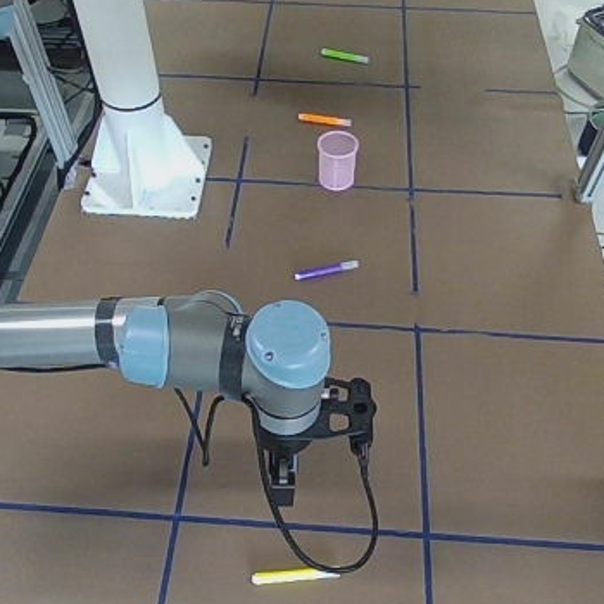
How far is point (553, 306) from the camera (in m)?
1.275
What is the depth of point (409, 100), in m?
1.663
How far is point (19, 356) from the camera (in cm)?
72.1
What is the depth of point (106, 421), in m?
1.124
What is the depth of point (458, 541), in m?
1.004
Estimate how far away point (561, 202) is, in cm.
144.5
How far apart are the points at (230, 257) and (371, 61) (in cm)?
81.6
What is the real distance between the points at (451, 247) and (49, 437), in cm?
88.3
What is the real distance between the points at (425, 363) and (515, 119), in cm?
80.8
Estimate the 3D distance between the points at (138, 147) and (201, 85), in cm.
45.3
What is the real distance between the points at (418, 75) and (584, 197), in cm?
59.5
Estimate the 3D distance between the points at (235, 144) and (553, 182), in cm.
76.0
